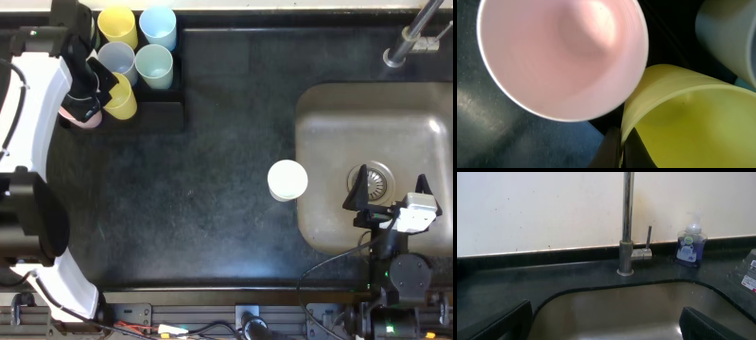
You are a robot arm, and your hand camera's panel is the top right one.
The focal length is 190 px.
depth check: pixel (510, 45) beyond the yellow cup at pixel (709, 132)? Answer yes or no. -> no
Depth reading at pixel (507, 51)? In centimetres, please. -> ~9.6 centimetres
Say the depth of pixel (656, 63). In centimetres, please. -> ~17.3 centimetres
Looking at this photo, is pixel (497, 165) farther from the camera than pixel (607, 48)? Answer yes or no. -> yes
Assess if pixel (709, 64) is at a larger distance from the camera than pixel (574, 142). Answer yes or no. -> no
distance from the yellow cup at pixel (709, 132) to pixel (510, 45)? In centimetres, please. -> ~14.0 centimetres
